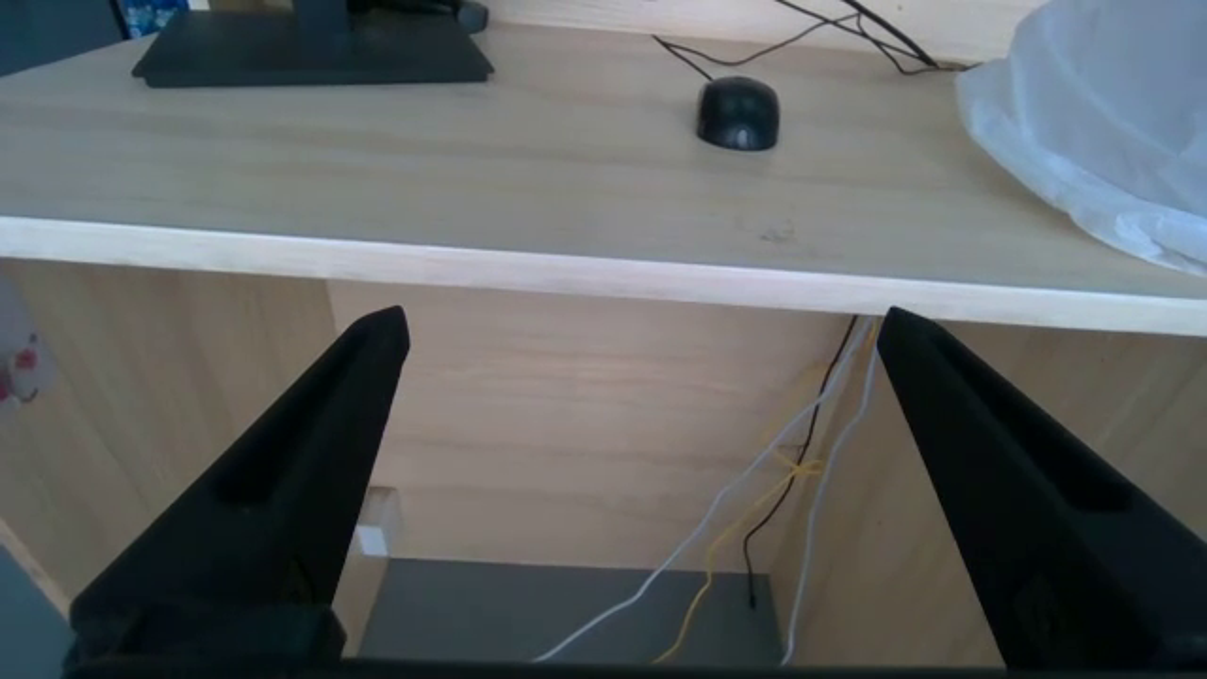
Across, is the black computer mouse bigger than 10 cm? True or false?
False.
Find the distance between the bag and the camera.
Around 30.3 cm.
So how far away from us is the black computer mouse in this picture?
Around 36.3 cm.
